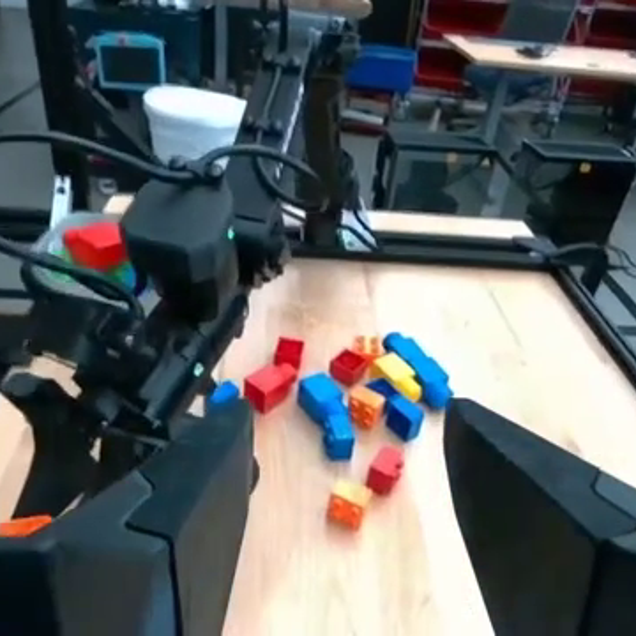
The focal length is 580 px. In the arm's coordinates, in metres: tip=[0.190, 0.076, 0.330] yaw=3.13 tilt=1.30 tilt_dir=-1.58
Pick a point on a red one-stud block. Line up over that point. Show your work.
Red one-stud block: pixel (387, 465)
Where the gripper would land: below the picture
Gap right in the picture ≈ 0.078 m
Gap up in the picture ≈ 0.267 m
Picture right, in the arm's axes = (cos(yaw), sin(yaw)) = (cos(3.13), sin(3.13)) = (-1.000, 0.012)
Picture up, in the arm's axes = (-sin(yaw), cos(yaw)) = (-0.012, -1.000)
Move = gap right × picture right + gap up × picture up = 0.078 × (-1.000, 0.012) + 0.267 × (-0.012, -1.000) = (-0.081, -0.266) m
Goal = tip + move = (0.190, 0.076) + (-0.081, -0.266) = (0.109, -0.190) m
Distance to move = √((-0.081)² + (-0.266)²) = 0.278 m
Lined up before moving (within 0.02 m)? 0.278 ≥ 0.02, so no
